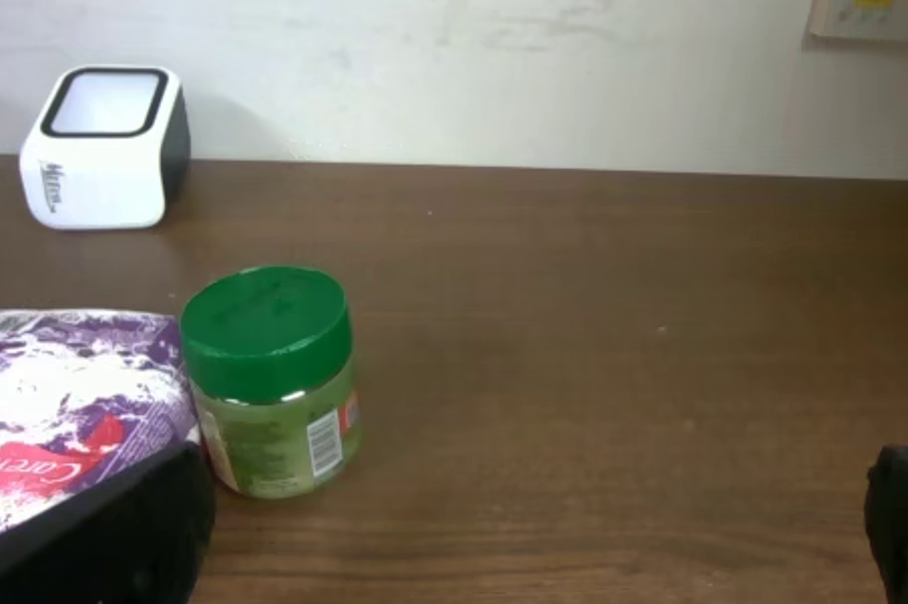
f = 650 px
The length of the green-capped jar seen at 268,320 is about 99 mm.
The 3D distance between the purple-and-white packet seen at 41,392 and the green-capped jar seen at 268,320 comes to 88 mm.
